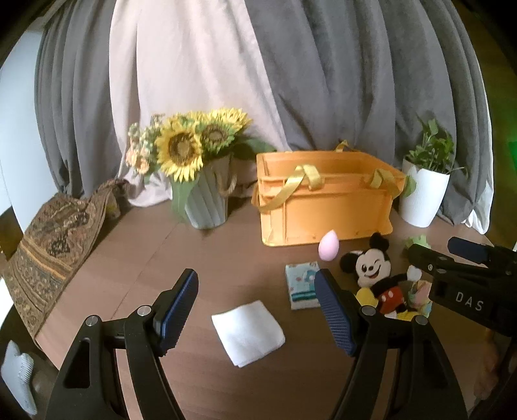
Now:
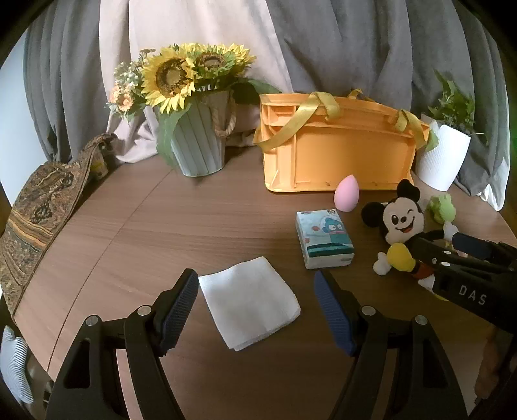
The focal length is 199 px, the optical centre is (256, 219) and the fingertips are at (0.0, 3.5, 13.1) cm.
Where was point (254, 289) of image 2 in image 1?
[252, 323]
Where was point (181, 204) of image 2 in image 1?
[192, 254]
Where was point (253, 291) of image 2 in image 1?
[251, 325]
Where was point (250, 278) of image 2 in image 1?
[249, 316]
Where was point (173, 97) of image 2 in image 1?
[184, 168]
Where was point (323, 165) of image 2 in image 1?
[309, 223]
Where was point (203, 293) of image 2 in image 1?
[215, 327]
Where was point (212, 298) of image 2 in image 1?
[221, 330]
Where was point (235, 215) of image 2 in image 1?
[237, 266]
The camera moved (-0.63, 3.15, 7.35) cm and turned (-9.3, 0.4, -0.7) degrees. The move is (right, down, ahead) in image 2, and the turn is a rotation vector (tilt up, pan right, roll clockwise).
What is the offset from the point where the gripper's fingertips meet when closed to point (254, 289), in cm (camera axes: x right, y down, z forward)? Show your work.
Same point in image 1: (252, 323)
Lens distortion: too large to triangulate
Estimated depth ≈ 18.4 cm
Right of the camera ≈ -0.1 cm
Down from the camera ≈ 6.7 cm
From the fingertips = (right, down, depth) - fingertips = (-0.1, 6.7, 18.4) - (0.0, 3.5, 13.1) = (-0.1, 3.2, 5.3) cm
Is that point where the fingertips would close? no
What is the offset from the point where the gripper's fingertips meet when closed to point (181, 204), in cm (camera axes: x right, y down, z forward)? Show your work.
Same point in image 1: (192, 254)
Lens distortion: too large to triangulate
Estimated depth ≈ 31.7 cm
Right of the camera ≈ -12.5 cm
Down from the camera ≈ -2.6 cm
From the fingertips = (right, down, depth) - fingertips = (-12.5, -2.6, 31.7) - (0.0, 3.5, 13.1) = (-12.5, -6.1, 18.6) cm
Is that point where the fingertips would close? no
